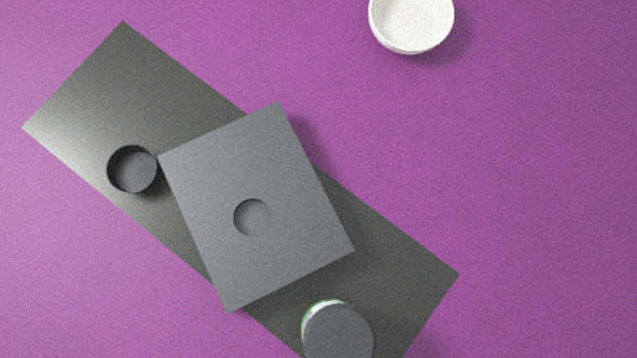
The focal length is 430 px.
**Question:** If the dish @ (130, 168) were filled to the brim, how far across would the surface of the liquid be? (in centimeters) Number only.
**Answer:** 6.2

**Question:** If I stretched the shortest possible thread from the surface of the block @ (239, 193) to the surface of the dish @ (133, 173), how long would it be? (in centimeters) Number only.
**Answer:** 0.6

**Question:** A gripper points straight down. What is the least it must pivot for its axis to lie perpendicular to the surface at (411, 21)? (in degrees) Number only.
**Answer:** 0

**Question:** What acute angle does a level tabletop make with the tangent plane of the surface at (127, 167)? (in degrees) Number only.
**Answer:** 0

